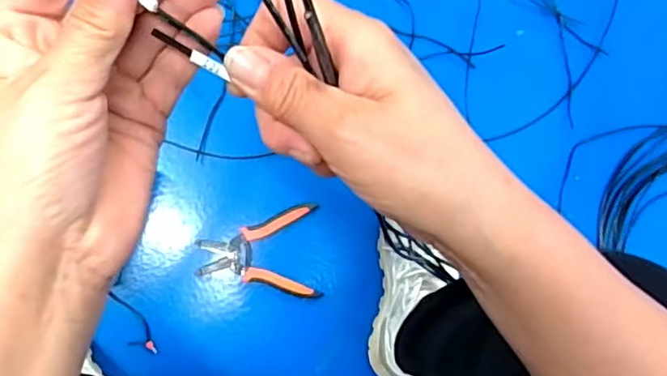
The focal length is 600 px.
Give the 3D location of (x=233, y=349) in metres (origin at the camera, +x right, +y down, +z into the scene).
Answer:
(-0.125, 0.202, 0.745)

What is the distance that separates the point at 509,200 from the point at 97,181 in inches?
6.26

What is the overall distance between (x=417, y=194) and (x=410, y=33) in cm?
59.5

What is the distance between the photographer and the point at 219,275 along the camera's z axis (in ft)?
2.449

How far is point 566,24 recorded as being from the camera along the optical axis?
81.6cm

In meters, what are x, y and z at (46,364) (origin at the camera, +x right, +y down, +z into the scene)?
(-0.108, 0.067, 0.225)

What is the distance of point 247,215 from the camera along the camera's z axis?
755 mm

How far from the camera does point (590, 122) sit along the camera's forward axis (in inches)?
32.14

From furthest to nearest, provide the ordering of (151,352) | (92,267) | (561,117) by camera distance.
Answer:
(561,117) > (151,352) > (92,267)

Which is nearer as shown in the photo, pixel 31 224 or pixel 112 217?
pixel 31 224

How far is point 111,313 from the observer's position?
720 mm

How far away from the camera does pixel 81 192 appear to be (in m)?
0.216

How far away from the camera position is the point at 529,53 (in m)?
0.808

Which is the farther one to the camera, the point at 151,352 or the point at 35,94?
the point at 151,352

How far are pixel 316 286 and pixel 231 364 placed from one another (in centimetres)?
14.2

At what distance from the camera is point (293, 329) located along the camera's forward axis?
75.5 centimetres

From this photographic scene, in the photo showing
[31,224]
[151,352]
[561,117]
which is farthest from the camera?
[561,117]

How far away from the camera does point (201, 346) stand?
2.420 feet

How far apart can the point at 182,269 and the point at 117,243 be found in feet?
1.726

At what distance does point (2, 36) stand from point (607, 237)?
78.4cm

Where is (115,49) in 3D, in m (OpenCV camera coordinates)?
(-0.081, -0.051, 0.220)

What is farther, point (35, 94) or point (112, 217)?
point (112, 217)

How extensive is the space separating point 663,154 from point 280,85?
0.768 metres
